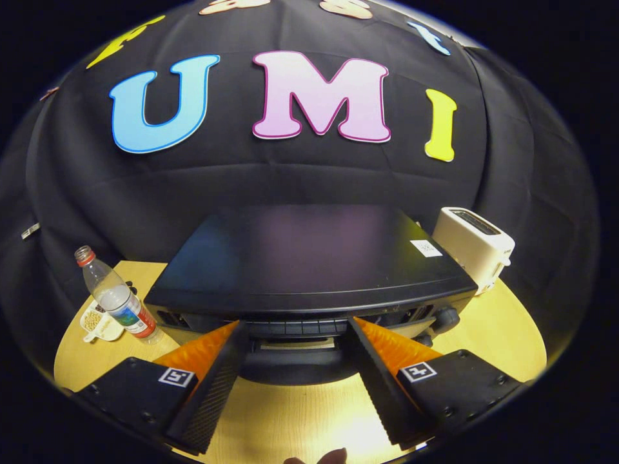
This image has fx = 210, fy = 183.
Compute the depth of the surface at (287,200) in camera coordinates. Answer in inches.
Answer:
21.4 inches
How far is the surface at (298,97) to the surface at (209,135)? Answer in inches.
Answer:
9.4 inches
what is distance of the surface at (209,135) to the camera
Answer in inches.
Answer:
16.0 inches
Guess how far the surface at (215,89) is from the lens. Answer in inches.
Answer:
13.4 inches
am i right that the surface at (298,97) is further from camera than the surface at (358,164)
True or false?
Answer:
false
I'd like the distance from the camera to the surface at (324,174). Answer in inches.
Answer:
20.5 inches
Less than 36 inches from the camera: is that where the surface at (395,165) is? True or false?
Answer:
true
